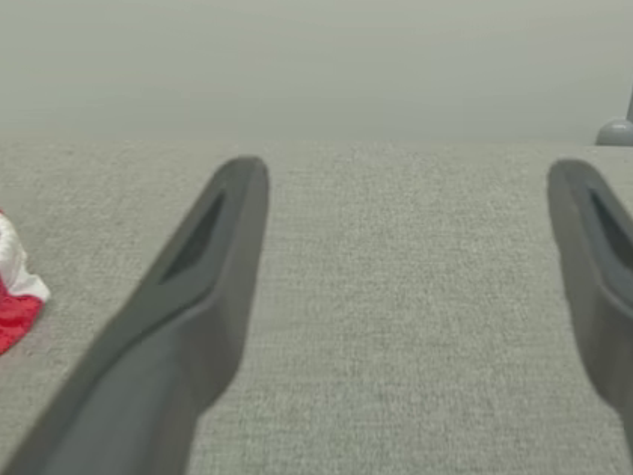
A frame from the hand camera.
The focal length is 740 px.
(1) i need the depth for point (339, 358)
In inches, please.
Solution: 10 in
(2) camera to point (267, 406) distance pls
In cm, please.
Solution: 25 cm
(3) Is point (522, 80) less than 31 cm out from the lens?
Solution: Nope
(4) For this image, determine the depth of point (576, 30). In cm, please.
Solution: 64 cm
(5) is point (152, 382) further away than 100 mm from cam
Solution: Nope
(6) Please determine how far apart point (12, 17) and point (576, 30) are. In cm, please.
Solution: 51 cm
